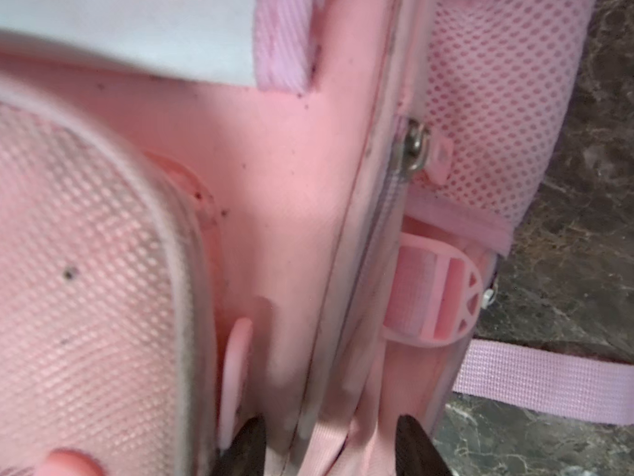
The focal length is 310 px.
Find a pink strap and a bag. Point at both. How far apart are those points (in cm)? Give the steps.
Pink strap: pixel (560, 385), depth ≈ 14.6 cm
Bag: pixel (77, 244), depth ≈ 5.8 cm
Gap in the image plane ≈ 16.7 cm
Depth gap = 14.6 - 5.8 = 8.8 cm
Total distance = √(gap in the image plane² + depth gap²) = √(16.7² + 8.8²) = 18.9 cm
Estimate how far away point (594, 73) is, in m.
0.140
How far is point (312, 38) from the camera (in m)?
0.062
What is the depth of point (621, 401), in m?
0.144
